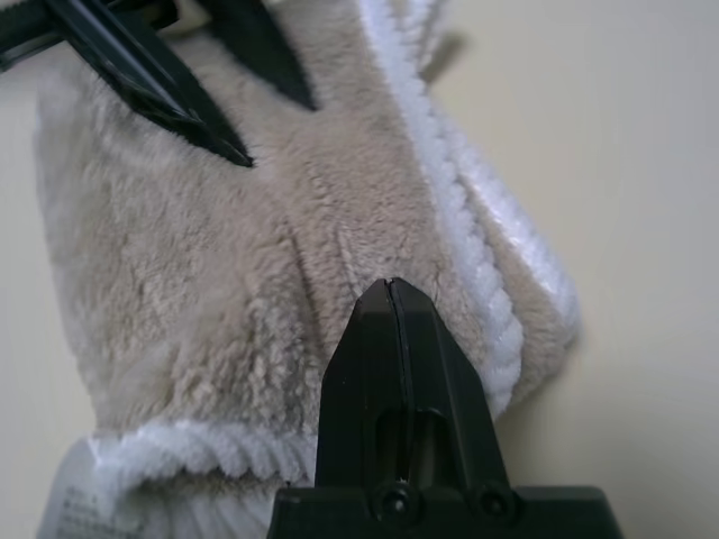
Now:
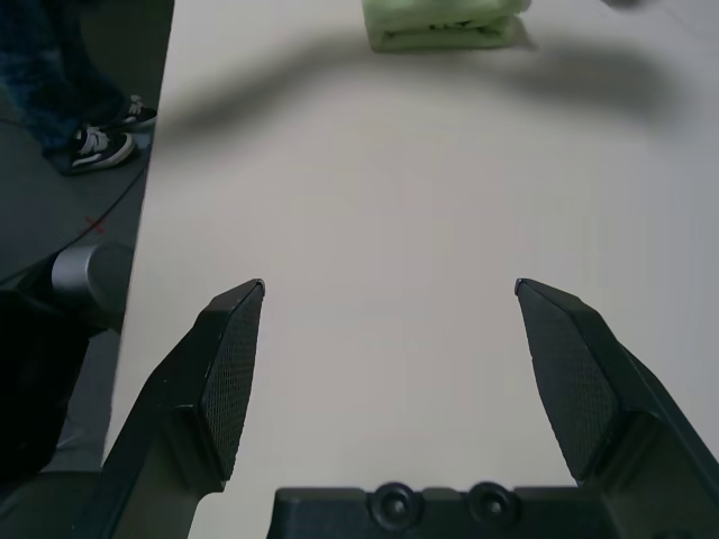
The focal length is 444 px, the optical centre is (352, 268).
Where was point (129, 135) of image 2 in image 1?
out of view
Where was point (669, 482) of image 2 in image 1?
on the gripper
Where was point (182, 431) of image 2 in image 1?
on the gripper
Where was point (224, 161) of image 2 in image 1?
out of view
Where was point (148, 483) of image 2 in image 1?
on the gripper
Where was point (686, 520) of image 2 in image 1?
on the gripper
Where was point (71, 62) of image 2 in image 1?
out of view
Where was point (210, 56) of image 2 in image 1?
out of view
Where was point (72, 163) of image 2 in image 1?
out of view
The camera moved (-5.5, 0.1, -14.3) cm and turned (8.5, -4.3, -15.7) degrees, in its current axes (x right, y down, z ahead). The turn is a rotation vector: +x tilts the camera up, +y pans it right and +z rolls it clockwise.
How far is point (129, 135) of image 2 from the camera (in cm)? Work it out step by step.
Match in image 1: out of view, so can't triangulate
Estimated depth ≈ 145.6 cm
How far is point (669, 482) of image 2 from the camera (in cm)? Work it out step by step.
Match in image 1: it moves with the camera, so can't triangulate
Estimated depth ≈ 7.1 cm
